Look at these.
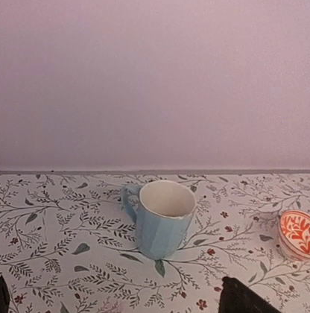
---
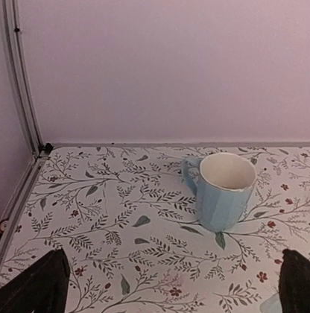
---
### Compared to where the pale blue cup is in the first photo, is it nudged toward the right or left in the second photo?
right

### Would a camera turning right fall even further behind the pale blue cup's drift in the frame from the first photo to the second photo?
no

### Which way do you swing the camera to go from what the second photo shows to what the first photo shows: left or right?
right

